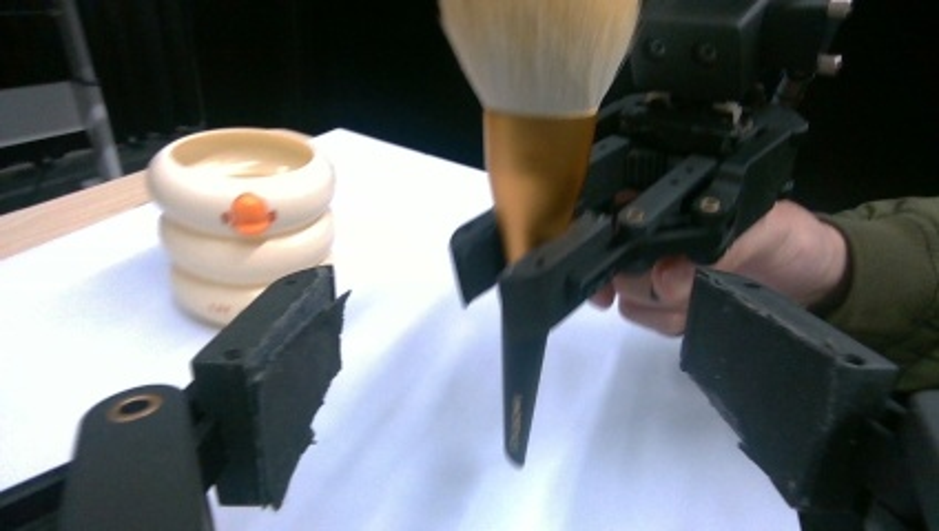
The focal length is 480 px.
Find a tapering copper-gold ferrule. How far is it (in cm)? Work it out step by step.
Position in the image: (537, 144)
Endpoints: (492, 186), (581, 186)
Span in the image = 581 - 492 = 89 px
Physical span: about 2.6 cm
Distance = focal length * physical span / span in the image = 480 * 2.6 / 89 = 14.0 cm
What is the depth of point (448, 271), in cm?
38.9
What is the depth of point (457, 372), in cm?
30.0
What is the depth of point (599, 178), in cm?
18.8
